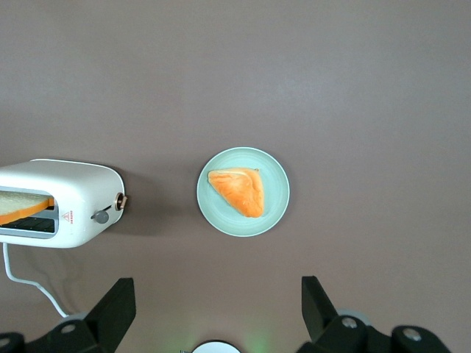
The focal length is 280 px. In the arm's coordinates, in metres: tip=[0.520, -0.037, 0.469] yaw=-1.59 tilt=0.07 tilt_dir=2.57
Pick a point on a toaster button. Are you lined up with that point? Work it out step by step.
Toaster button: pixel (100, 216)
Where the gripper would land: (243, 160)
Offset right in the picture ≈ -0.252 m
Offset up in the picture ≈ -0.077 m
Picture right, in the arm's axes = (cos(yaw), sin(yaw)) = (cos(-1.59), sin(-1.59)) = (-0.019, -1.000)
Picture up, in the arm's axes = (-sin(yaw), cos(yaw)) = (1.000, -0.019)
Move = offset right × picture right + offset up × picture up = -0.252 × (-0.019, -1.000) + (-0.077) × (1.000, -0.019) = (-0.072, 0.253) m
Goal = tip + move = (0.520, -0.037) + (-0.072, 0.253) = (0.448, 0.216) m
Distance to move = √((-0.072)² + 0.253²) = 0.263 m
Lined up (within 0.02 m)? 0.263 ≥ 0.02, so no
